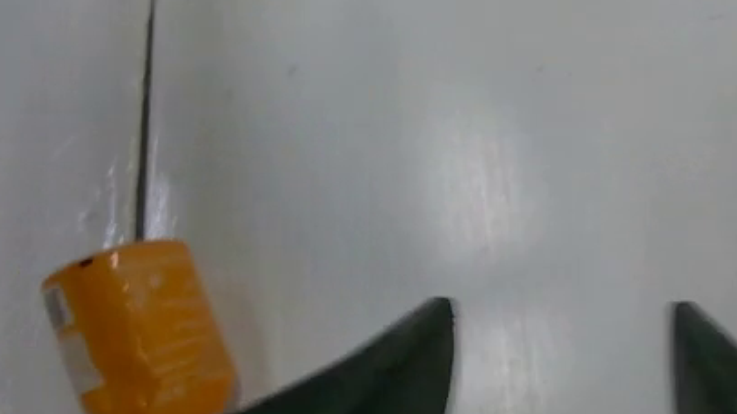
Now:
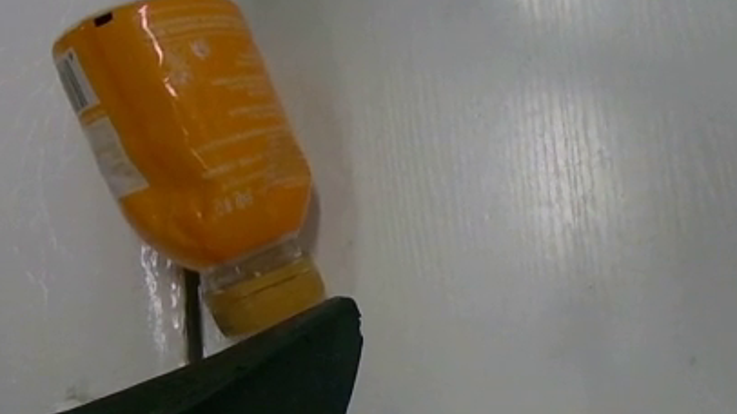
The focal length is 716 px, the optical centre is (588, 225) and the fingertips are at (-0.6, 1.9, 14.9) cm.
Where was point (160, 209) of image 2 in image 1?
[113, 401]
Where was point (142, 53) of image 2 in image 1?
[112, 286]
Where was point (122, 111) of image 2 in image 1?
[93, 329]
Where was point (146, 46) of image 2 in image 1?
[115, 280]
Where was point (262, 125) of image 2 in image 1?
[197, 334]
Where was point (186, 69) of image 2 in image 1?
[144, 295]
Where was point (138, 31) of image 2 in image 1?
[111, 270]
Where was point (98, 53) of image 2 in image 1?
[79, 287]
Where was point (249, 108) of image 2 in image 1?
[189, 321]
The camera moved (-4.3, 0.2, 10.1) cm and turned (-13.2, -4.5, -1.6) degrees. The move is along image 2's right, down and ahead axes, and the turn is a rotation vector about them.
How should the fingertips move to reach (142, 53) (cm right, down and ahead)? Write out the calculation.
In image 1: (112, 286)
Lens distortion: small
Without the rotation = (112, 286) rotated by (13.2, 4.5, 1.6) degrees = (186, 109)
Parallax in y = 109 - 53 = 56 px
Pixels from centre = 109 - 225 = -116 px
Depth = (focal length * move down - pixels from centre * move ahead) / parallax = (716 * 0.2 - (-116) * 10.1) / 56 = (143.2 - (-1171.6)) / 56 = 1314.8 / 56 = 23.5 cm
Right of the camera ≈ -14.9 cm
Down from the camera ≈ -5.7 cm
Offset = (right, down, depth) - fingertips = (-14.9, -5.7, 23.5) - (-0.6, 1.9, 14.9) = (-14.3, -7.6, 8.6) cm
Would the fingertips close on that exact spot? no
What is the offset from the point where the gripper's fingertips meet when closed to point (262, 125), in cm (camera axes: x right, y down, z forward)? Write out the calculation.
In image 1: (197, 334)
Lens distortion: small
Without the rotation = (197, 334) rotated by (13.2, 4.5, 1.6) degrees = (269, 157)
Parallax in y = 157 - 125 = 32 px
Pixels from centre = 157 - 225 = -68 px
Depth = (focal length * move down - pixels from centre * move ahead) / parallax = (716 * 0.2 - (-68) * 10.1) / 32 = (143.2 - (-686.8)) / 32 = 830 / 32 = 25.9 cm
Right of the camera = (x - centre x) * depth / focal length = (262 - 588) * 25.9 / 716 = -11.8 cm
Down from the camera = (y - centre y) * depth / focal length = (125 - 225) * 25.9 / 716 = -3.6 cm
Offset = (right, down, depth) - fingertips = (-11.8, -3.6, 25.9) - (-0.6, 1.9, 14.9) = (-11.2, -5.5, 11.0) cm
Would the fingertips close on that exact spot? no
